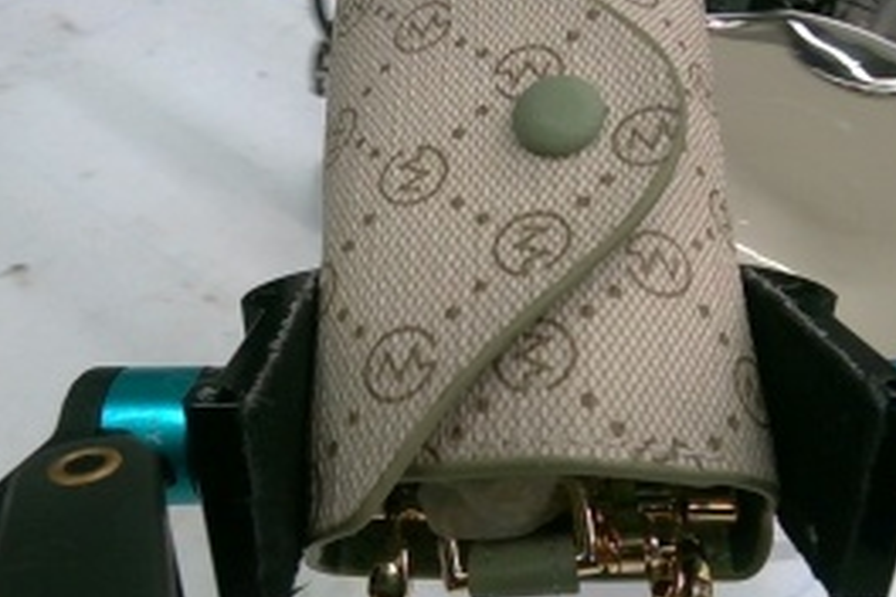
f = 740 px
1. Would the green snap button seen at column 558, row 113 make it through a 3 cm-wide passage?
Yes.
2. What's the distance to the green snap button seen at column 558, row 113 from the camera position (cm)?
8.7 cm.
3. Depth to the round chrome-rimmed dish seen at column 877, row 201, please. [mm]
239 mm.
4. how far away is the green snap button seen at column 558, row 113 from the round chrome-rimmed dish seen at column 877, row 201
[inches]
7.7 in.
